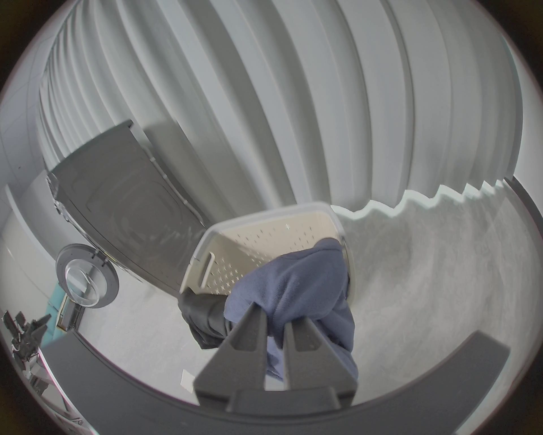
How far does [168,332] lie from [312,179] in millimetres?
1101

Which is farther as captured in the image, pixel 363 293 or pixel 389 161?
pixel 389 161

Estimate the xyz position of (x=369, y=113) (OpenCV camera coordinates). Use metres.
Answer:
(0.375, -0.401, 0.427)

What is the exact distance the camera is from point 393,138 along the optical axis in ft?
1.397

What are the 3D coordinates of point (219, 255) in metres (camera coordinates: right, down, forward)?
(-0.171, 0.124, 0.456)

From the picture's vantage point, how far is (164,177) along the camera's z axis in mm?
569

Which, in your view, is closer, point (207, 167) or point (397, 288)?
point (397, 288)

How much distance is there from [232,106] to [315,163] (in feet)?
1.280

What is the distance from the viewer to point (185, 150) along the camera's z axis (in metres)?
0.648

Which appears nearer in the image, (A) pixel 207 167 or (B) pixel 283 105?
(B) pixel 283 105

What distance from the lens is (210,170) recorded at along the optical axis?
2.123 feet

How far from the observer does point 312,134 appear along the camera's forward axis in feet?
1.688

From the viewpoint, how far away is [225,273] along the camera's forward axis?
1.520ft

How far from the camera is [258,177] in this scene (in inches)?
26.57

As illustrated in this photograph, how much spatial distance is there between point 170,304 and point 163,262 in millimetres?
451

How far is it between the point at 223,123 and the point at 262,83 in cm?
24.4

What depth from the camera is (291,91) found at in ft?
1.308
